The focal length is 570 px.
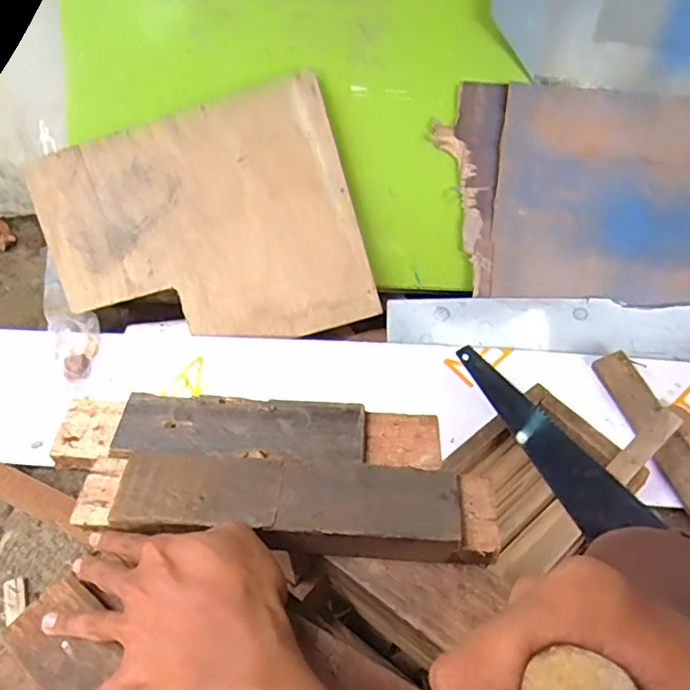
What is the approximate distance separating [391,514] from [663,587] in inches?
6.58

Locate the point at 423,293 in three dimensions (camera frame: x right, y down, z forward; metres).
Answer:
(0.138, -0.091, 1.008)

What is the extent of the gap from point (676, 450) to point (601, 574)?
2.544 feet

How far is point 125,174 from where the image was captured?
939mm

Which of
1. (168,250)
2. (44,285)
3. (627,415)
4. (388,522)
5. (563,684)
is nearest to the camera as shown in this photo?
(563,684)

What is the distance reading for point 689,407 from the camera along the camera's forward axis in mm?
880

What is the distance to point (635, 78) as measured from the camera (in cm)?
89.9

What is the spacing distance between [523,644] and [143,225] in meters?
0.932

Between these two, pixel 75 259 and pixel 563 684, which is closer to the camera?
pixel 563 684

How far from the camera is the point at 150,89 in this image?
95.2 cm

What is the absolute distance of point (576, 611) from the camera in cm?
15.7

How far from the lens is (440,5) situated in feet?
2.879

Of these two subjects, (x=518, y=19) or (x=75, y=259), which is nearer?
(x=75, y=259)

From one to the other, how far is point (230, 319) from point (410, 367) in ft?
1.032

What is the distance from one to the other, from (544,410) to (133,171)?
74.0cm

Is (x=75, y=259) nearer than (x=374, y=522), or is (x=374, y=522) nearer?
(x=374, y=522)

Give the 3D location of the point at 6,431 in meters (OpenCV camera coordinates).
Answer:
(-0.544, 0.138, 0.922)

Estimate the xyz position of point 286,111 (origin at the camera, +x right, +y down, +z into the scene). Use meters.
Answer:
(-0.093, -0.371, 0.911)

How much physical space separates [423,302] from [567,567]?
32.20 inches

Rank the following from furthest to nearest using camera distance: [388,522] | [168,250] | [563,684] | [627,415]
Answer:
[168,250]
[627,415]
[388,522]
[563,684]

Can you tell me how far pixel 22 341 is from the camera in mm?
974

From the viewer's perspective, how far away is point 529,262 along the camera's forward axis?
3.153 feet

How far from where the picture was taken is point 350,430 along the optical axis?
452mm
